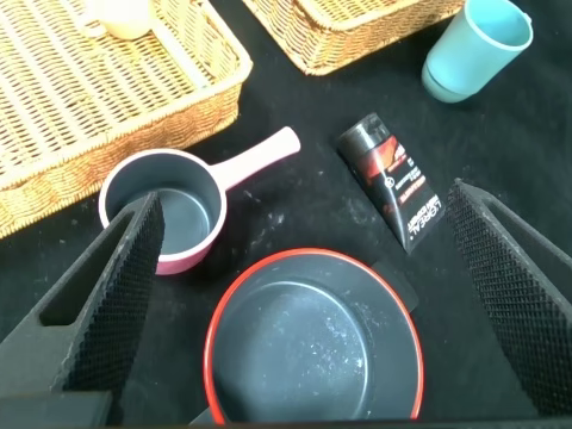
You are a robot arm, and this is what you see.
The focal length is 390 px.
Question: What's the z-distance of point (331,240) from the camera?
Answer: Around 354 mm.

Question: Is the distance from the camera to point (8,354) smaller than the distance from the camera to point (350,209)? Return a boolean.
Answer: True

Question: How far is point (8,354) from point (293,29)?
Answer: Estimated: 404 mm.

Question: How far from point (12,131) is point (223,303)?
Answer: It's about 234 mm.

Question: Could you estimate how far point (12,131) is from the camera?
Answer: Close to 308 mm.

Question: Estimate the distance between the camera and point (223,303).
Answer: 241 mm from the camera.

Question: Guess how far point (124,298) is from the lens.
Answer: I'd estimate 98 mm.

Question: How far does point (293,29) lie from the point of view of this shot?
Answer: 403 mm or so.

